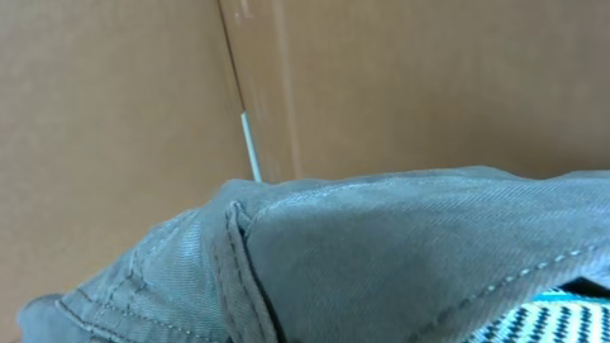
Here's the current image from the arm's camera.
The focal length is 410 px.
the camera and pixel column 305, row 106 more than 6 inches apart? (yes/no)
yes
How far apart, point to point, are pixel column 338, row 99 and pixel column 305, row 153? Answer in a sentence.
Going straight from pixel column 338, row 99 to pixel column 305, row 153 covers 3.6 inches.
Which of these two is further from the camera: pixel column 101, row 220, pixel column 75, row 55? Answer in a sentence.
Comparing pixel column 101, row 220 with pixel column 75, row 55, the object at greater depth is pixel column 101, row 220.
